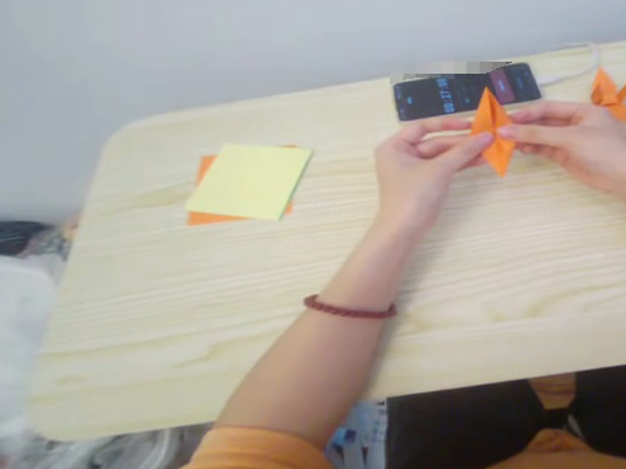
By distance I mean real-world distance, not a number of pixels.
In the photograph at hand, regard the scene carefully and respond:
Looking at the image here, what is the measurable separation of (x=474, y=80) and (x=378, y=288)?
28.8cm

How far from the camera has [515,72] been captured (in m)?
0.37

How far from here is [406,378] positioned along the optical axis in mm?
318

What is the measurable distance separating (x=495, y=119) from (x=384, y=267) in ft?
0.54

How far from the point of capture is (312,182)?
0.43m

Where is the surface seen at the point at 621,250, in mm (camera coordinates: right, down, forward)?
(229, 21, 278)

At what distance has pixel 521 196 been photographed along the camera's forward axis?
12.91 inches

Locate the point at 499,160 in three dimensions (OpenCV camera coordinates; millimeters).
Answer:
(135, -73, 296)

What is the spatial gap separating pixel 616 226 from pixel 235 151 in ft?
1.24

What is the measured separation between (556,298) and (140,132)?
473 mm

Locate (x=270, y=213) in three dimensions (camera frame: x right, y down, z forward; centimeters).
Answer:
(-3.5, -2.6, 42.9)

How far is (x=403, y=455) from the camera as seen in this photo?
1.479ft

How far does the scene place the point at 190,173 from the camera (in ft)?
1.60

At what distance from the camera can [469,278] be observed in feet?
1.07

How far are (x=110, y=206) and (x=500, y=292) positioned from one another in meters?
0.39

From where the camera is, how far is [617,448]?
0.37 metres

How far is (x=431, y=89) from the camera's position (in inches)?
16.01
